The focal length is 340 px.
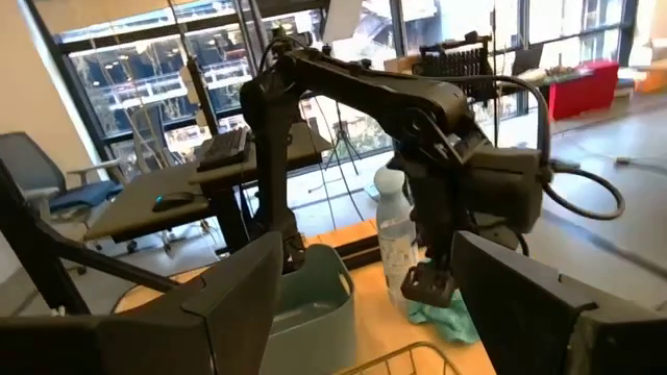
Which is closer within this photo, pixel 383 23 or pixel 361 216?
pixel 361 216

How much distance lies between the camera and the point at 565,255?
6.214 ft

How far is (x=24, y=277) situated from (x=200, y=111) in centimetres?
210.4

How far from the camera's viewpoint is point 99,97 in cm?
312.3

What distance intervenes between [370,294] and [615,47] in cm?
524.0

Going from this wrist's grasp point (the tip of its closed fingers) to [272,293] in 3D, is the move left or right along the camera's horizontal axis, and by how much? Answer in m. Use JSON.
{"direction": "left", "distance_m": 0.029}

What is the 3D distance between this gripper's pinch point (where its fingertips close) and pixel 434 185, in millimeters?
246

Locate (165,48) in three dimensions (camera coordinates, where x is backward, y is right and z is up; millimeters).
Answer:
(-3136, -1639, 1302)

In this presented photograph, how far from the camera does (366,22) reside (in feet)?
11.214

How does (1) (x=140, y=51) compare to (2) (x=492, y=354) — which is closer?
(2) (x=492, y=354)

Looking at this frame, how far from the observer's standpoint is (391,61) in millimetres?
2397

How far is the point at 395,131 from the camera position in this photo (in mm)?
340

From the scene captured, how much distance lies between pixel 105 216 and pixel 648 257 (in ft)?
8.202

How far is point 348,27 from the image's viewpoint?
320.3cm

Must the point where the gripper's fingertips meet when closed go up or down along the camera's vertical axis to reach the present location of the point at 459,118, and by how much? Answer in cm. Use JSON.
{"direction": "up", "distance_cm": 8.8}

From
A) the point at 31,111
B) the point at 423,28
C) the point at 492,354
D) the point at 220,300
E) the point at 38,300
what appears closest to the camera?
the point at 220,300

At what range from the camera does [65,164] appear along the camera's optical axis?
298.5 cm

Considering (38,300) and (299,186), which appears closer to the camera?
(38,300)

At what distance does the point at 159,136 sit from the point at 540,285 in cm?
340.2

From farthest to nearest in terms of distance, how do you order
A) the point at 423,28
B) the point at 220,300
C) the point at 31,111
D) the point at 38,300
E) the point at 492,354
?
the point at 423,28
the point at 31,111
the point at 38,300
the point at 492,354
the point at 220,300

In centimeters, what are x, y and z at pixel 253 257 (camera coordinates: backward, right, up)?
(-8.4, -2.1, -1.8)

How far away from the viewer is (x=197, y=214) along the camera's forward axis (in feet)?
3.427

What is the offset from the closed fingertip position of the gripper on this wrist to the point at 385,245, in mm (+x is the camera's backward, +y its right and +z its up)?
(-417, 60, -72)

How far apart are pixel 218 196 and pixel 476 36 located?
78.27 inches

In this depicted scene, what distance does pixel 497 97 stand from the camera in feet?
7.746

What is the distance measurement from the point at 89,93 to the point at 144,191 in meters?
2.592

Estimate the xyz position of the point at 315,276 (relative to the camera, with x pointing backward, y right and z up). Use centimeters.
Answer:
(-59.2, -4.3, -15.7)
